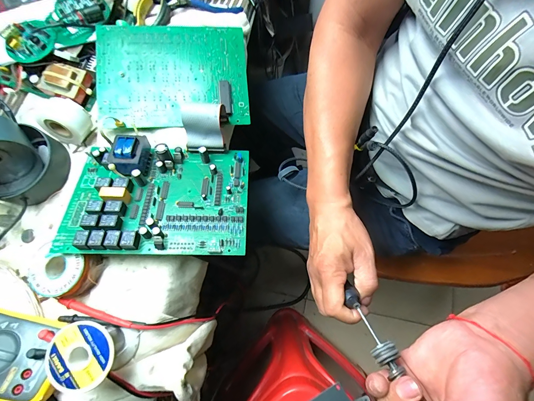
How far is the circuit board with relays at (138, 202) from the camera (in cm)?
34.4
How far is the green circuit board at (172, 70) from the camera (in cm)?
41.5
